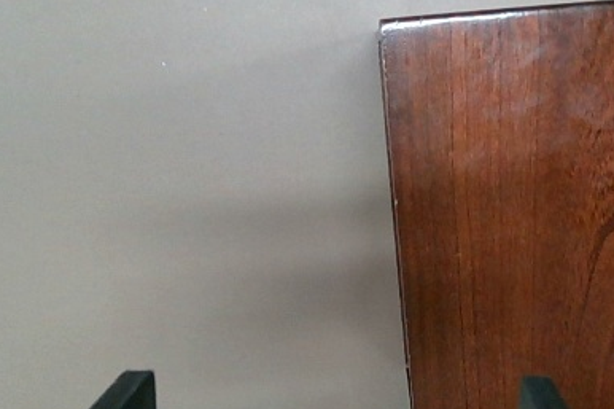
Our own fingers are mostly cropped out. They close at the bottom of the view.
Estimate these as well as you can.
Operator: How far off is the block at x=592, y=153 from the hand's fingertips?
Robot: 272 mm.
